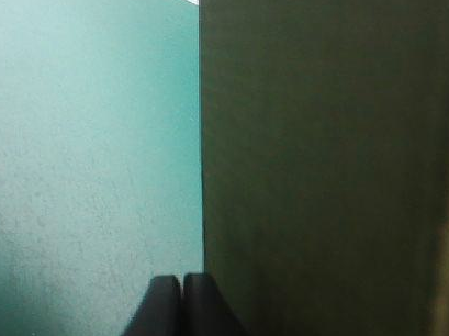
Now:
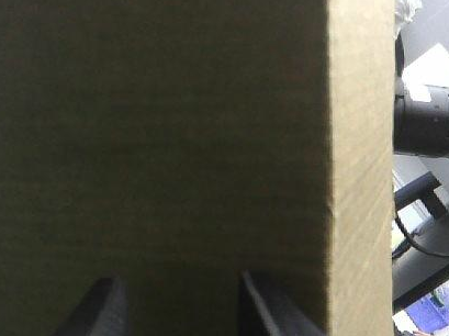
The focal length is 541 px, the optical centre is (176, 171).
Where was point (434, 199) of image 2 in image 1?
out of view
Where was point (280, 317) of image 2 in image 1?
on the gripper
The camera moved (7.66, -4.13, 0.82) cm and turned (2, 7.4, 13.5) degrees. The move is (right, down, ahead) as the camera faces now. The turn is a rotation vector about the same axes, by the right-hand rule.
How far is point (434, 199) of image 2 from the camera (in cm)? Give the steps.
Match in image 1: out of view, so can't triangulate
Depth by eye ~ 105.8 cm
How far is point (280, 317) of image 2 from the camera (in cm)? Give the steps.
Match in image 1: it moves with the camera, so can't triangulate
Depth by eye ~ 9.4 cm
